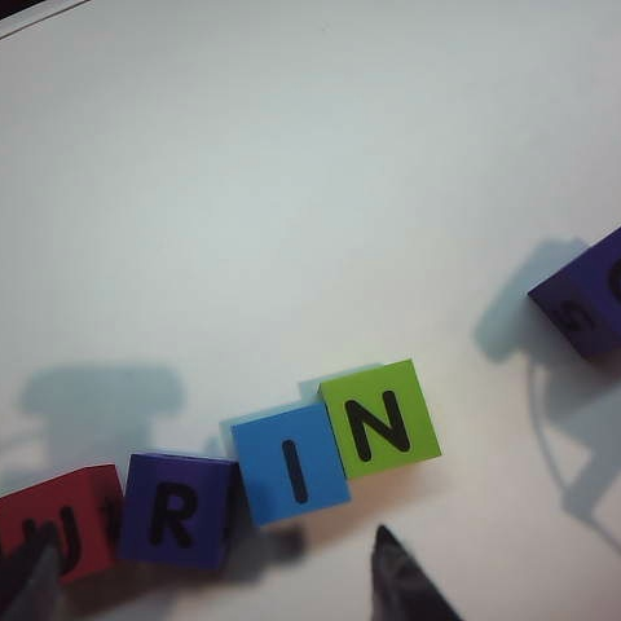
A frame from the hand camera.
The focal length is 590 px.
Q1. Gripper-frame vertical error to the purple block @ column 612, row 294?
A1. Down: 0.059 m.

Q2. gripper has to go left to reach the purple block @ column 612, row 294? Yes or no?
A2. No.

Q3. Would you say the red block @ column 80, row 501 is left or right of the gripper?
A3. Left.

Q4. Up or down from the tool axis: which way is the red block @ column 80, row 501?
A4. Down.

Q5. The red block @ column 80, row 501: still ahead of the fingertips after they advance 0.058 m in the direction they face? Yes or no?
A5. Yes.

